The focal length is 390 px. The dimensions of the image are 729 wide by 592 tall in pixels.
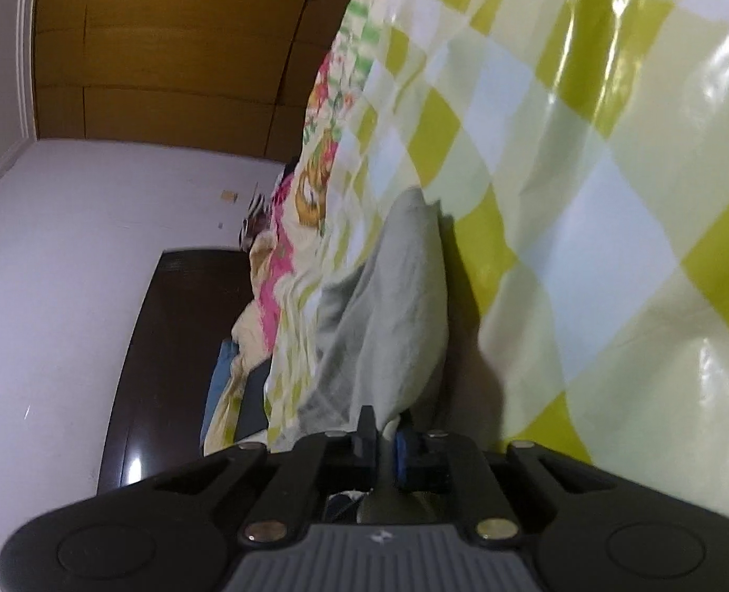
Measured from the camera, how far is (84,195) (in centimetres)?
184.9

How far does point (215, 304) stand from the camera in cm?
150.5

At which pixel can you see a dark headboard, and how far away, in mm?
[175,348], 1361 mm

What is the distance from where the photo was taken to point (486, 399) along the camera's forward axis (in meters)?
0.15

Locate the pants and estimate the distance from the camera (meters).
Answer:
(391, 316), 0.166 meters

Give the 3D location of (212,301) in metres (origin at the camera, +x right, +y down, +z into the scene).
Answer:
(-0.620, 0.016, 1.515)

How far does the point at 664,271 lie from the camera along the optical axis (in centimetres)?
7.4

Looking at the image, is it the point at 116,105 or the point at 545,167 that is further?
the point at 116,105

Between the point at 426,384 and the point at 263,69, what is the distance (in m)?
2.36

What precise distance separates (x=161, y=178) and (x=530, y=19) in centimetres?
246.1

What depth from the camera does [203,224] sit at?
1985 mm

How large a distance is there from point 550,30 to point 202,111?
2542 millimetres

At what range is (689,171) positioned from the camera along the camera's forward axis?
0.223 ft

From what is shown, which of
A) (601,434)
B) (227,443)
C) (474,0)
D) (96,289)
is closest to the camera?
(601,434)

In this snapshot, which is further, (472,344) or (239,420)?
(239,420)

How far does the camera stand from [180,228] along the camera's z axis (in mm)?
1916

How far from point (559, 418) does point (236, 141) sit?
264.2 centimetres

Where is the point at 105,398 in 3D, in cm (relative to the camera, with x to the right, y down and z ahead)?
(-104.0, 38.7, 127.2)

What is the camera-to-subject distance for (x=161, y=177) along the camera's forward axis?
211.7 cm
